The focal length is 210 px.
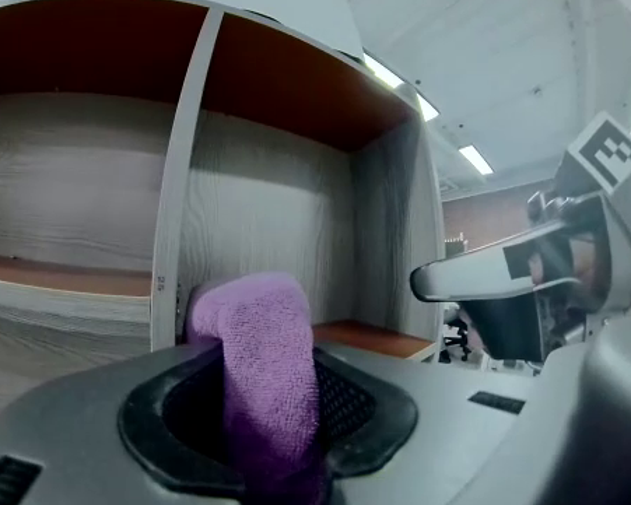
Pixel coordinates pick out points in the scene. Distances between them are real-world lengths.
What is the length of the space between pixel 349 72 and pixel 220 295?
22.8 centimetres

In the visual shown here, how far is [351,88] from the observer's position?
0.194 metres

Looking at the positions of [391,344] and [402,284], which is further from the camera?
[402,284]

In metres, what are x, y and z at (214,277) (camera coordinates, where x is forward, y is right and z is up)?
(0.212, -0.108, -0.030)

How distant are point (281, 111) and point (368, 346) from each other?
0.289 meters

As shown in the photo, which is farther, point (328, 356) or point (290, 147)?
point (290, 147)

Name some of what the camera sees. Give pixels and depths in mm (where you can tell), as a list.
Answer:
- shelf [27,272]
- purple cloth [267,349]: 80 mm
- upright divider [183,181]: 82 mm

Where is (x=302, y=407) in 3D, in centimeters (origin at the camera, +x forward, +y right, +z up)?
(9.0, -0.3, -7.3)

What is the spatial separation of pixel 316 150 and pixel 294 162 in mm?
50

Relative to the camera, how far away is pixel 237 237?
0.745 ft

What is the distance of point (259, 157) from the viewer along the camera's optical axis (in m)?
0.245

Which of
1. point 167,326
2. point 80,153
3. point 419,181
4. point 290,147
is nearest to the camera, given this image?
point 167,326

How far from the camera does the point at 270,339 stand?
0.083 metres

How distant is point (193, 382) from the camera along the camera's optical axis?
6.6cm

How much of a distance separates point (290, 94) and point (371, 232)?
0.691 feet

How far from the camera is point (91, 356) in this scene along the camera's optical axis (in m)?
0.131

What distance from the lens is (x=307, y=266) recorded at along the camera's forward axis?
0.283m

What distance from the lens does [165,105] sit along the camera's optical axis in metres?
0.172
